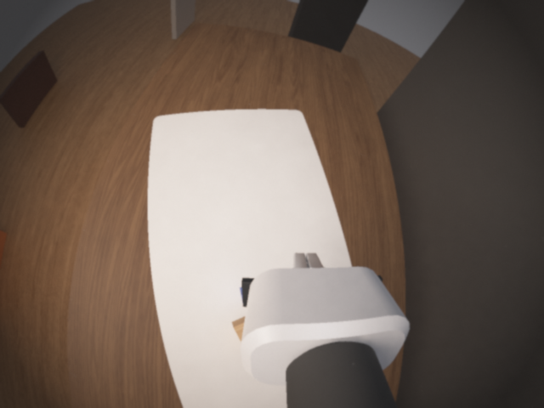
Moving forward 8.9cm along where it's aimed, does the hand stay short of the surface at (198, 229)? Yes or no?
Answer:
yes
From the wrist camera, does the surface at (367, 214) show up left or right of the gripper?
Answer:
right
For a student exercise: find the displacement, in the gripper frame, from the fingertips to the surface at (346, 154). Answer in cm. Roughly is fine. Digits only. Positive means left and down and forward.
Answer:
-12, -8, 27
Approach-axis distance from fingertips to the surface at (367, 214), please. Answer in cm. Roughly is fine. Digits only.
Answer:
19
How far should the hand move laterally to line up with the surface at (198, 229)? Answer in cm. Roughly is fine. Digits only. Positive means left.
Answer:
13
